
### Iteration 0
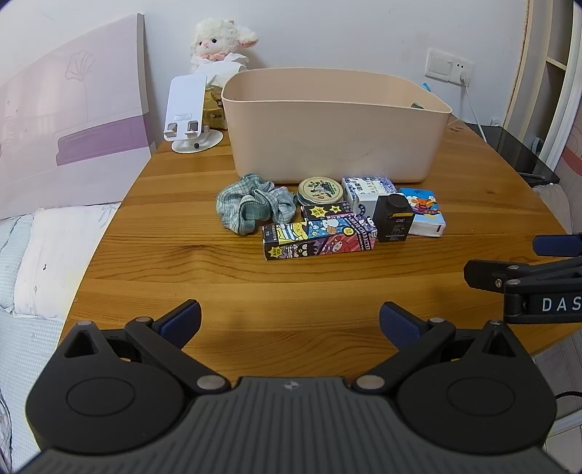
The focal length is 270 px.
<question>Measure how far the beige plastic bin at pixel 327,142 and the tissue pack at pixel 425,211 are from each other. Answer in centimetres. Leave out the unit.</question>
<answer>13.5</answer>
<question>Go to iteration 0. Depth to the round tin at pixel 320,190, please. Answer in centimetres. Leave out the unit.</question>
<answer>30.5</answer>
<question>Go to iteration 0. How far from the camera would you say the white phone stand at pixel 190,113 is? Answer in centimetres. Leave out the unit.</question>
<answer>37.6</answer>

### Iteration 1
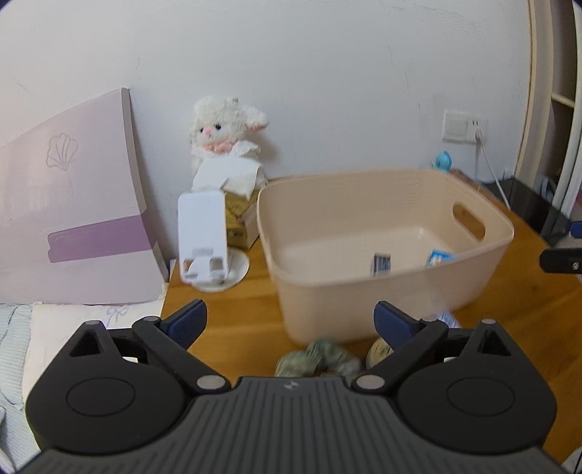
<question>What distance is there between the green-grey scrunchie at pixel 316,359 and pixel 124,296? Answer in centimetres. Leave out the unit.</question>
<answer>63.0</answer>
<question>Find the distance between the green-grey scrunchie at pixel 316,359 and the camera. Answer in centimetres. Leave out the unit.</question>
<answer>24.1</answer>
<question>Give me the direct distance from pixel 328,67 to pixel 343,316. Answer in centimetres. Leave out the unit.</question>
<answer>52.1</answer>
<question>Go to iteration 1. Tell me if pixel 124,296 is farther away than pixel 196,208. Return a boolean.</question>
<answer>true</answer>
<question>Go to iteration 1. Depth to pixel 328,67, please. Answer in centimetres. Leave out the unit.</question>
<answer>50.9</answer>

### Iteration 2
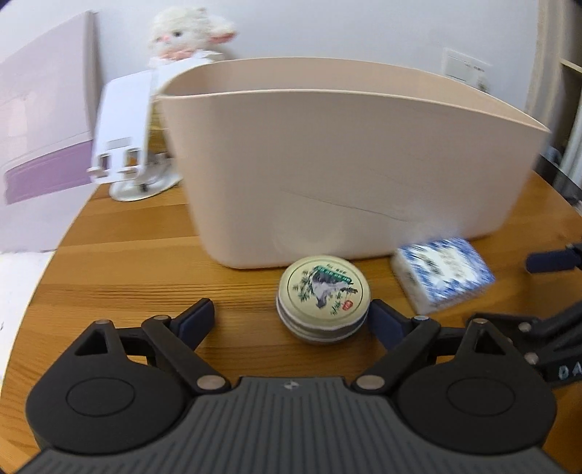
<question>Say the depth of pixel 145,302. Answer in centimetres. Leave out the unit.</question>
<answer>16.0</answer>

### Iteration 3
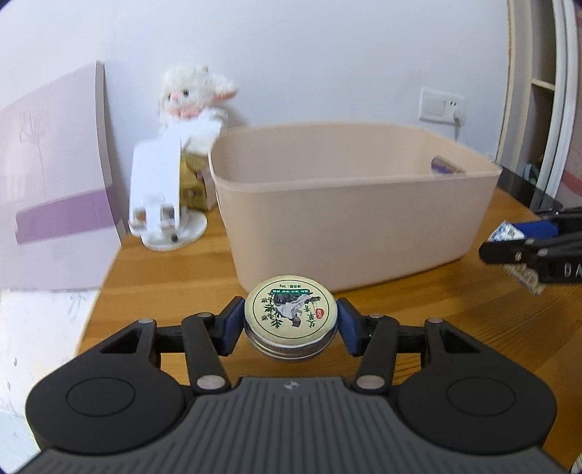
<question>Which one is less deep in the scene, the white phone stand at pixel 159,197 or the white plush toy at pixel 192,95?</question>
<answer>white phone stand</answer>
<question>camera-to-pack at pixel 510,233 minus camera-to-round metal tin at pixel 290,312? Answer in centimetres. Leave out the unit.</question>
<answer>2.9</answer>
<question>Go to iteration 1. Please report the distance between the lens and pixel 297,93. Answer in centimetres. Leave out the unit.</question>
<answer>53.7</answer>
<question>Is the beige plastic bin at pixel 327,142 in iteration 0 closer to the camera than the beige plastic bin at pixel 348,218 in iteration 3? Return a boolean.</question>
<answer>false</answer>
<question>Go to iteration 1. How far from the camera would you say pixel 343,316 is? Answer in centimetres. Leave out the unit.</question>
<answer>23.5</answer>
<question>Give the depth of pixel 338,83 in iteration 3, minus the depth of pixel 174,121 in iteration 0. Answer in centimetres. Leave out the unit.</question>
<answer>17.3</answer>
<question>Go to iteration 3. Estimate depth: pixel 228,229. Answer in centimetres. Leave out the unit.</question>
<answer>19.7</answer>
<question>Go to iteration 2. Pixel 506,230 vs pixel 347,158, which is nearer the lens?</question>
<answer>pixel 347,158</answer>
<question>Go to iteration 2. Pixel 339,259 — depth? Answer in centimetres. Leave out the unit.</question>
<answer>15.4</answer>
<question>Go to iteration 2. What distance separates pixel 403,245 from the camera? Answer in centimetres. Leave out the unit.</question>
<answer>17.1</answer>
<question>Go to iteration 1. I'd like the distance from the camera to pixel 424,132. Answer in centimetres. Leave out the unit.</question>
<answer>61.7</answer>
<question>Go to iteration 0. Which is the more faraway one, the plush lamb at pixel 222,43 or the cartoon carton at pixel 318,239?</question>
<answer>plush lamb</answer>
